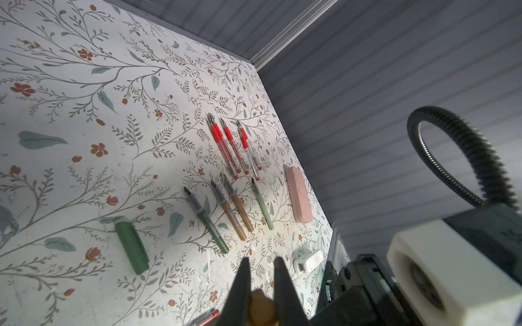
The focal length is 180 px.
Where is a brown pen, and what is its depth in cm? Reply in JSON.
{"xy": [234, 197], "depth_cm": 36.2}
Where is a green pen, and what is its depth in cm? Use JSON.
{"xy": [254, 186], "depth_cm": 42.9}
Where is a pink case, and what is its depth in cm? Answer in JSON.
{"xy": [303, 216], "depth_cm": 52.4}
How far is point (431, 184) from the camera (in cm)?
61.3
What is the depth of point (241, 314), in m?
0.062
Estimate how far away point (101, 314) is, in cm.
17.3
